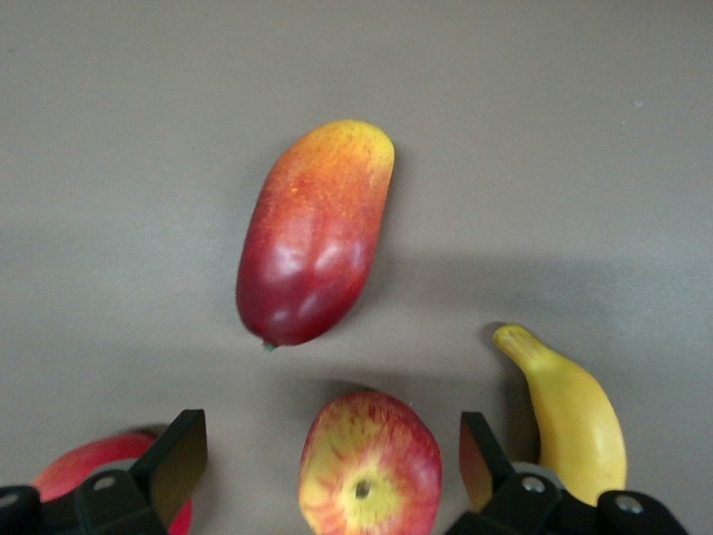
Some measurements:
- the pinkish-red round fruit seen at [84, 458] depth value: 21.1cm
- the red-yellow mango seen at [314, 234] depth (from camera): 19.7cm
- depth reading for the point at [370, 380]: 25.2cm
- lens-to-apple seen at [370, 461] distance: 18.8cm
- nearer of the yellow banana seen at [568, 418] and the point at [429, 64]: The yellow banana seen at [568, 418]
- Euclidean the red-yellow mango seen at [314, 234]–the pinkish-red round fruit seen at [84, 458]: 15.9cm
- distance from camera to the point at [648, 50]: 24.6cm
- how much farther the point at [256, 259] is than the point at [488, 434]: 6.8cm
